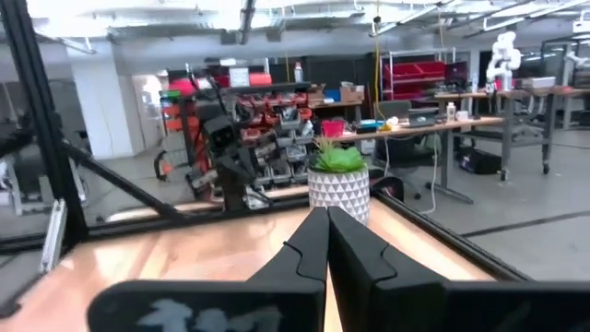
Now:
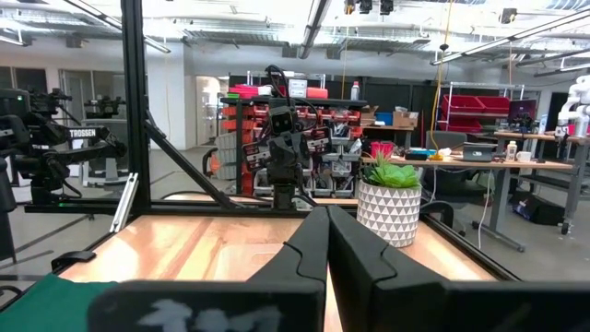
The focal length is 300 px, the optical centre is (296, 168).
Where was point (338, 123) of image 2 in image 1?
[286, 107]
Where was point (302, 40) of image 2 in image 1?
[239, 25]
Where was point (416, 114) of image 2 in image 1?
[362, 87]
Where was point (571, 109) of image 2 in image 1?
[496, 66]
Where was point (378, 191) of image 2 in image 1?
[326, 178]
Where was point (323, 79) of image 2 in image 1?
[266, 64]
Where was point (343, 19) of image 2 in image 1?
[277, 0]
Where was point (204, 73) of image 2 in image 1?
[139, 71]
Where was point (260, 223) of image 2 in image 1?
[213, 230]
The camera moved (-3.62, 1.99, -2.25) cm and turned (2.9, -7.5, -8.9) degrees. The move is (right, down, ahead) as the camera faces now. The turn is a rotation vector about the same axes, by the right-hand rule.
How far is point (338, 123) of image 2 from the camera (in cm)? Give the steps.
In image 1: (286, 107)
Lens distortion: small
Without the rotation = (286, 107) rotated by (-2.9, 7.5, 8.9) degrees = (334, 125)
Shift in x = 334 - 338 = -4 px, too small to triangulate
Depth by eye ~ 234.3 cm
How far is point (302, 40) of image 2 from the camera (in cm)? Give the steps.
In image 1: (239, 25)
Lens distortion: small
Without the rotation = (239, 25) rotated by (-2.9, 7.5, 8.9) degrees = (300, 41)
Shift in x = 300 - 302 = -2 px, too small to triangulate
Depth by eye ~ 489.1 cm
